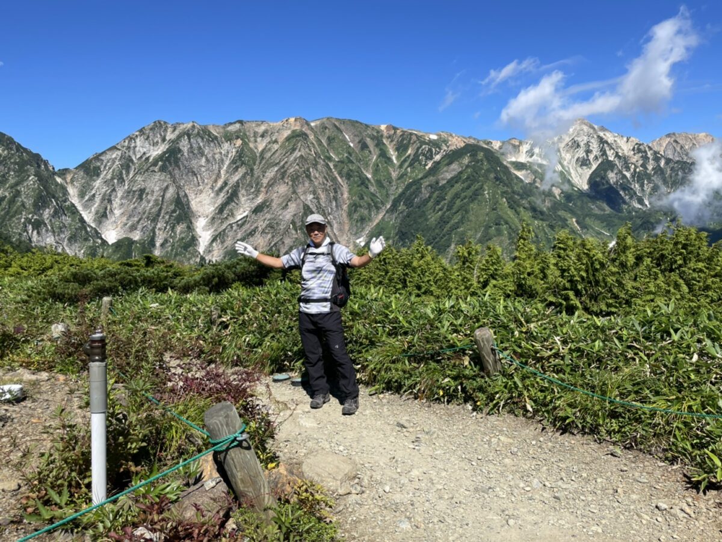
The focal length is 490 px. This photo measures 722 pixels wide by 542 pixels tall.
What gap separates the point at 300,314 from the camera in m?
6.57

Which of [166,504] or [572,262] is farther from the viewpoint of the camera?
[572,262]

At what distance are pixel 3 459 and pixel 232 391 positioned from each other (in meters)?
2.11

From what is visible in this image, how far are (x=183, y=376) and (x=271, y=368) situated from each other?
8.12 feet

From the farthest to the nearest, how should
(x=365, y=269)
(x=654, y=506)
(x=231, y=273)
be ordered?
(x=365, y=269) → (x=231, y=273) → (x=654, y=506)

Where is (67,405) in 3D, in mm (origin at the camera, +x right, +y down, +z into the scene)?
(-3476, 1594, 5762)

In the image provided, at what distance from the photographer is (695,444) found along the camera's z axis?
486 cm

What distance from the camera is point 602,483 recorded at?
479 centimetres

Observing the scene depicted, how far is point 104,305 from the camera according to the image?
10.2 metres

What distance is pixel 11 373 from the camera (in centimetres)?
705

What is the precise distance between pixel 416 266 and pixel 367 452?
40.8 feet

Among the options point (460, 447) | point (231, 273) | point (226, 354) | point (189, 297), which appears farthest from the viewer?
point (231, 273)

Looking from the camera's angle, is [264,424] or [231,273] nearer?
[264,424]

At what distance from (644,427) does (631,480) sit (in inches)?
27.6

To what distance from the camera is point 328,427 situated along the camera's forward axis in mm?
6141

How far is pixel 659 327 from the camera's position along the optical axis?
622 centimetres

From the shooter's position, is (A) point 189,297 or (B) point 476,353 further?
(A) point 189,297

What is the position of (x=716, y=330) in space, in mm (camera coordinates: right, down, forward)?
(4259, 710, 5828)

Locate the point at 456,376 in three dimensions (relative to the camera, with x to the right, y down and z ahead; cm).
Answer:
(134, 147, 677)

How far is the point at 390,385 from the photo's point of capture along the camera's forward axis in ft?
23.7

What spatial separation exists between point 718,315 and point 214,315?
27.6 ft

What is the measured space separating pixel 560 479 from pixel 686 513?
1.06 m

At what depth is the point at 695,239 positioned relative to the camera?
13.0 m
